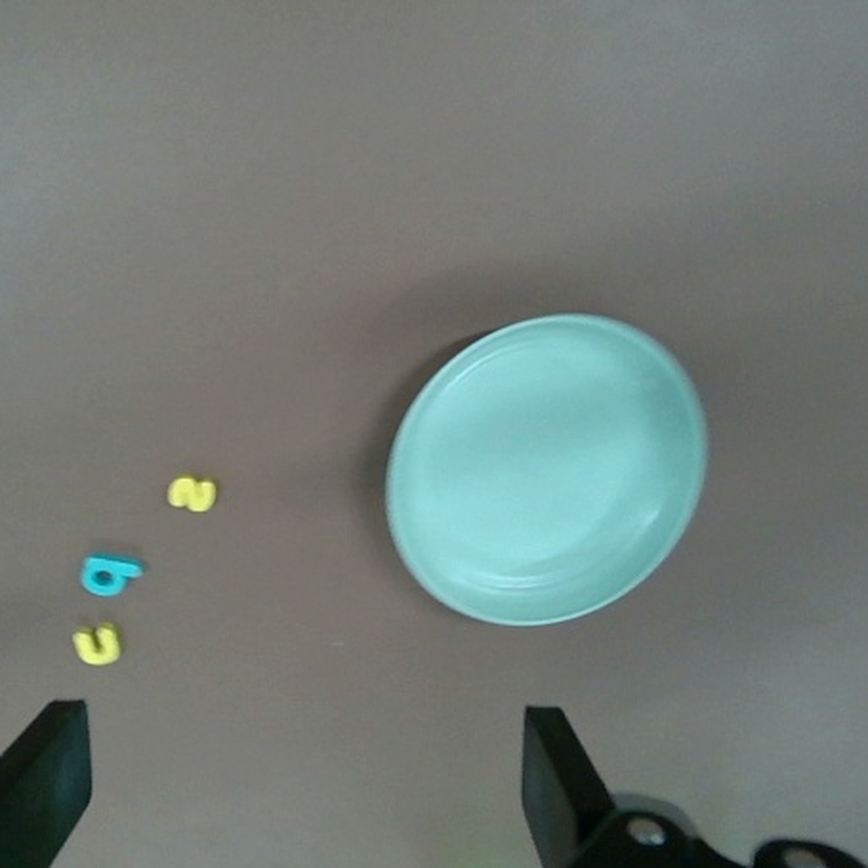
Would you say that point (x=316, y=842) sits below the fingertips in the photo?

Yes.

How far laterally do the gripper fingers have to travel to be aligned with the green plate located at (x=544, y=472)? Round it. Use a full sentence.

The side-to-side move that centers the gripper on the green plate located at (x=544, y=472) is 13 centimetres to the right.

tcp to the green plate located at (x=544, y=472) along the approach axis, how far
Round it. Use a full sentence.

Moving straight along its axis, the tool tip reaches the level of the green plate located at (x=544, y=472) after 30 centimetres.

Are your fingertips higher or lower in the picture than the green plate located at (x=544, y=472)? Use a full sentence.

In the picture, the fingertips appear lower than the green plate located at (x=544, y=472).

